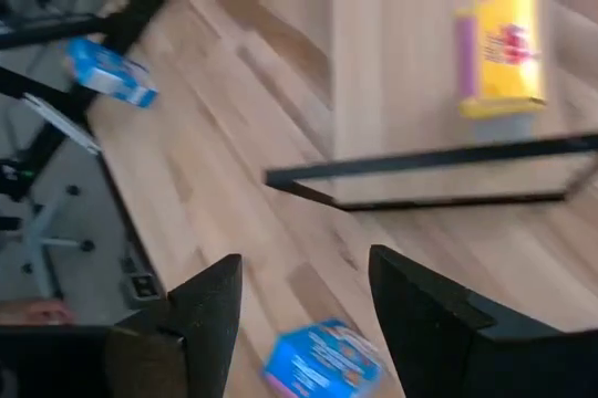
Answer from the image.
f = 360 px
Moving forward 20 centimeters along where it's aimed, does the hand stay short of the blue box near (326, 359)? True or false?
false

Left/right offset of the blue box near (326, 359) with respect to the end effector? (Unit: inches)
right 1.4

